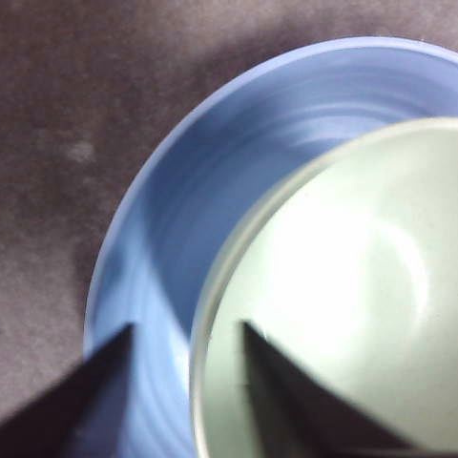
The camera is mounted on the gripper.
In the direction the gripper is pointing, how far off is the blue plate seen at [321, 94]?
=> 5.9 centimetres more.
Could you work out how far sideways the hand has to go to line up with the blue plate?
=> Roughly 4.6 centimetres right.
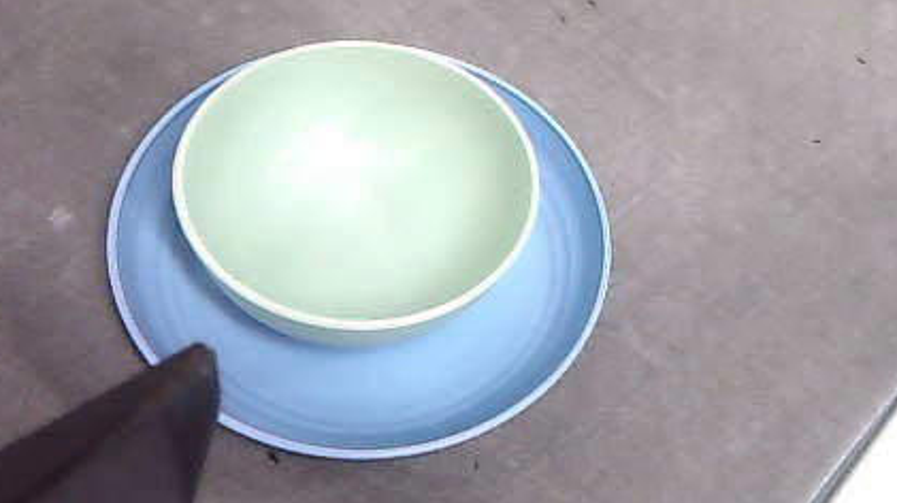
In the direction the gripper is pointing, how far off is the blue plate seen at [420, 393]?
=> 21.7 centimetres more.
Could you work out how far sideways the hand has to go to line up with the blue plate?
=> Roughly 6.4 centimetres left.
